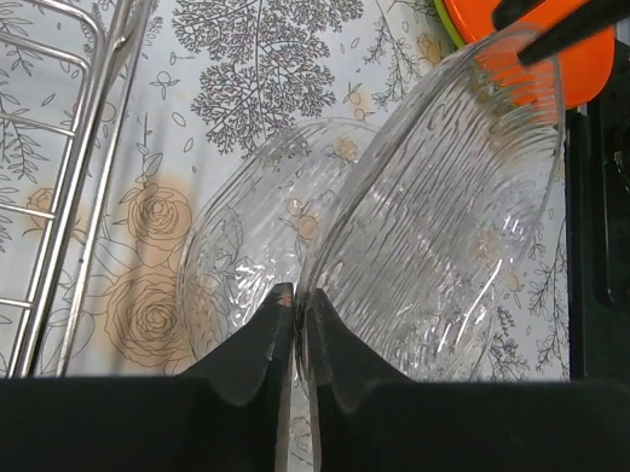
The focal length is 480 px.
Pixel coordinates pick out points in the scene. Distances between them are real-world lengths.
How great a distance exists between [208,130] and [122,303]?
0.084 metres

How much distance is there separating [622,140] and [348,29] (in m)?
0.203

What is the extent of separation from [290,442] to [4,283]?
0.421 feet

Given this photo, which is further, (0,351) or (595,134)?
(595,134)

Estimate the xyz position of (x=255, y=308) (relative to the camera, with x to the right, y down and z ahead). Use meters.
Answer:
(-0.026, 0.031, 0.205)

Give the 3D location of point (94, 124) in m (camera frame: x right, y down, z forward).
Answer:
(-0.090, -0.045, 0.191)

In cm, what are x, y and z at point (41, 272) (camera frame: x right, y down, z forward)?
(-10.2, 1.3, 17.3)

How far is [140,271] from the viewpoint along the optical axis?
0.188 metres

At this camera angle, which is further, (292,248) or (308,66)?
(308,66)

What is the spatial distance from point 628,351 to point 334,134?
0.775 ft

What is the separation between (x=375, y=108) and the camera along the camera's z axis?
254mm

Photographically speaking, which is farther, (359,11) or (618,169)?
(618,169)

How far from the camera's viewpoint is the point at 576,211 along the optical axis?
1.006 ft

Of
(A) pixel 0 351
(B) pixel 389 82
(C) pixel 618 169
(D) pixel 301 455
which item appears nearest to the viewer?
(A) pixel 0 351

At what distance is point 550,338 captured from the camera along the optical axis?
0.904ft

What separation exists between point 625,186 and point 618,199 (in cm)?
1.1

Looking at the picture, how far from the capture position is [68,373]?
0.172 metres

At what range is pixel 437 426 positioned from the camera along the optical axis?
1.26 inches

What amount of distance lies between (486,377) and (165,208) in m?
0.184

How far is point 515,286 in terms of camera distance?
27.1cm

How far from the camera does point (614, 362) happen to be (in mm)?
297

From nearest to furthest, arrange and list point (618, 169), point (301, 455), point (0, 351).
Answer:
point (0, 351) < point (301, 455) < point (618, 169)

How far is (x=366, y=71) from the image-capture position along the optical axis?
0.256m
